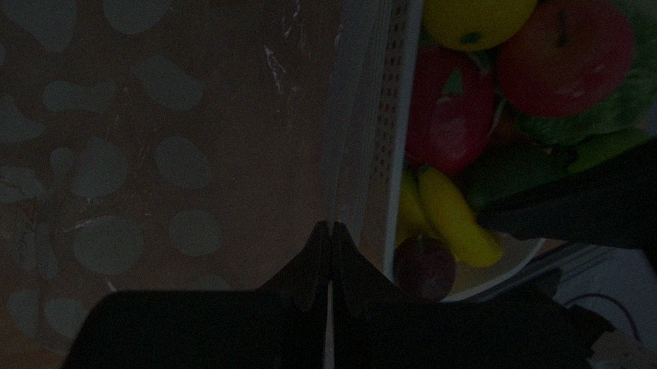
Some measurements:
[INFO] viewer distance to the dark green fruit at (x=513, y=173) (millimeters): 268
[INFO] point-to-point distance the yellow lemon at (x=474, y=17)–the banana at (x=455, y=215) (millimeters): 150
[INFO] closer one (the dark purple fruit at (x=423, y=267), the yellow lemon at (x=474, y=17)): yellow lemon
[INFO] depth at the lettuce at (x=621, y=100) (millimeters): 256
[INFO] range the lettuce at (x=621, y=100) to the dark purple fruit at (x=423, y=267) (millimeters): 202
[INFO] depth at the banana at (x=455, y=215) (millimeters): 279
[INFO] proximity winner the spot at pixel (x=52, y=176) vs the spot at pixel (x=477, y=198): spot at pixel (x=52, y=176)
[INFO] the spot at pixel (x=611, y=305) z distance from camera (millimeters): 721
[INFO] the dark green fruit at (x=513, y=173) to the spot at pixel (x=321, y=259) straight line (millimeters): 227
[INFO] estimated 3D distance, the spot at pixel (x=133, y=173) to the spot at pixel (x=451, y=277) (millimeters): 266
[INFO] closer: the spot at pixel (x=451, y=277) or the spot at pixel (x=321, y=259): spot at pixel (x=321, y=259)
